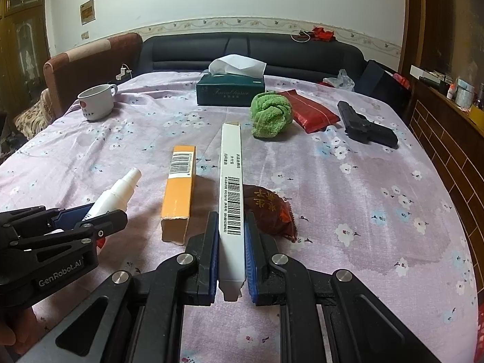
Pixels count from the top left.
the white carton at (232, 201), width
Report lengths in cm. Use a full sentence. The width of the white carton at (232, 201) is 1.4 cm.
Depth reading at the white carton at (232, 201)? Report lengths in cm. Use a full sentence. The camera is separated from the white carton at (232, 201) by 11.8 cm.
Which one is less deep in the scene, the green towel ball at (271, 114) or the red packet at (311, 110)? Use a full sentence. Of the two, the green towel ball at (271, 114) and the red packet at (311, 110), the one nearest the camera is the green towel ball.
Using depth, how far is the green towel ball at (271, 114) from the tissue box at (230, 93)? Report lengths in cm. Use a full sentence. In the real scene, the green towel ball at (271, 114) and the tissue box at (230, 93) are separated by 14.2 cm, point to point.
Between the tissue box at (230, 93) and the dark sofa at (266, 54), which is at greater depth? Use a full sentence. Between the tissue box at (230, 93) and the dark sofa at (266, 54), the one lying at greater depth is the dark sofa.
